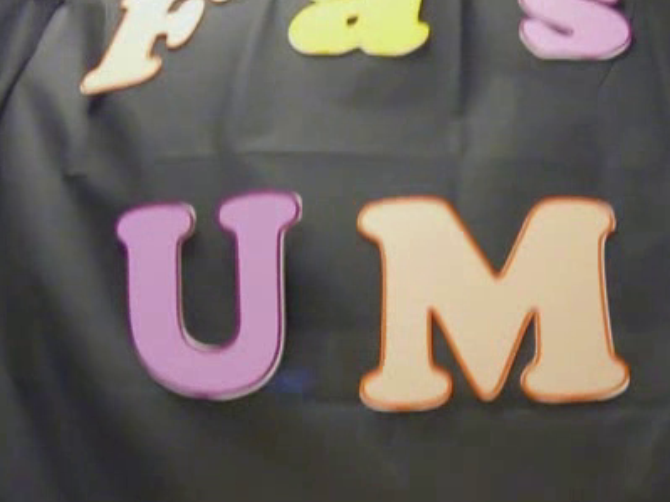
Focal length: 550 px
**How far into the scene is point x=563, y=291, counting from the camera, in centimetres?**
That's 63.5 centimetres.

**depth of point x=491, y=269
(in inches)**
Somewhere near 26.2 inches.

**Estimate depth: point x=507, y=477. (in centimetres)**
60.5 centimetres or so.

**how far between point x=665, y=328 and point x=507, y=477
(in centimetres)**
31.1 centimetres or so.

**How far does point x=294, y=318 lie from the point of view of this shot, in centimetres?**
Around 70.7 centimetres.

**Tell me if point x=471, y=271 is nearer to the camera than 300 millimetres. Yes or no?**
no

